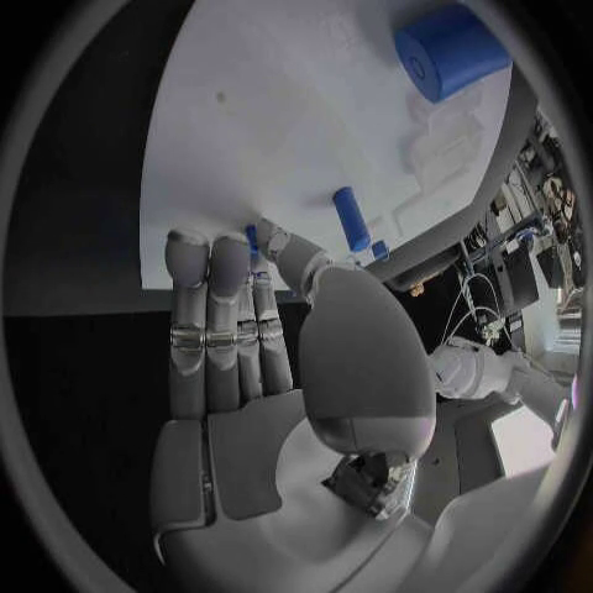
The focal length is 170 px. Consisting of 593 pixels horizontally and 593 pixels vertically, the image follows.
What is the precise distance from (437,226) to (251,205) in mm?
378

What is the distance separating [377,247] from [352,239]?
0.508 ft

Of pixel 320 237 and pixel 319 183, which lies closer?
pixel 319 183

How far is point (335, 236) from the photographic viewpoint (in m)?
0.20

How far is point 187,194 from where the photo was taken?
87mm

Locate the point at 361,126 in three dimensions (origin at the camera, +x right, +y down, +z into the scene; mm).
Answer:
(44, -87, 80)

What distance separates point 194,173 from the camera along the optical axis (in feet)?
0.26

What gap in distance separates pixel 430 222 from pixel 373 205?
0.18 meters

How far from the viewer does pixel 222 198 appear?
0.341ft

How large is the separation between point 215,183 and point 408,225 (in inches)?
10.61

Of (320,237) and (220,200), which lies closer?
(220,200)

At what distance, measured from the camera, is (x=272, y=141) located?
0.08 m

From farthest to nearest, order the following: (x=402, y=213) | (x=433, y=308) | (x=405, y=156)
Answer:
(x=433, y=308) → (x=402, y=213) → (x=405, y=156)

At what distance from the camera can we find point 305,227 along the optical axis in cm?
16.6

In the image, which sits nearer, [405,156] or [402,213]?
[405,156]

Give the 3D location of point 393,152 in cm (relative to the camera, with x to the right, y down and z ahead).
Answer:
(8.1, -9.2, 9.9)

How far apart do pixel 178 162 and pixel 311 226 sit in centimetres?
13.1

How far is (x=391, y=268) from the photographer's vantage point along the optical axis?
1.589 ft

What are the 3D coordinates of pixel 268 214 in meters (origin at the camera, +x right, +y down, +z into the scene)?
(-0.020, -0.055, 0.133)

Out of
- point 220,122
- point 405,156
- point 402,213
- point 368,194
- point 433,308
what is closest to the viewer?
point 220,122

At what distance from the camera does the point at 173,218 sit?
0.10 meters

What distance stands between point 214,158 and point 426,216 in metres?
0.29

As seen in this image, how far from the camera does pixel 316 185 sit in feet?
0.40
